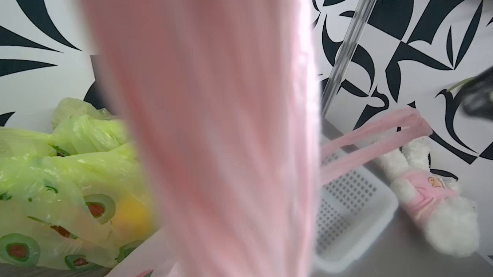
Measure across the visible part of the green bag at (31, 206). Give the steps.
Actual span ≈ 18.0 cm
Edges: (12, 129), (46, 266)
Span in pixels = √((46 − 12)² + (266 − 129)²) = 141 px
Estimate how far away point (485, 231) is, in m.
0.632
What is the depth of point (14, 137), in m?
0.320
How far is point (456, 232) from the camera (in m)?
0.509
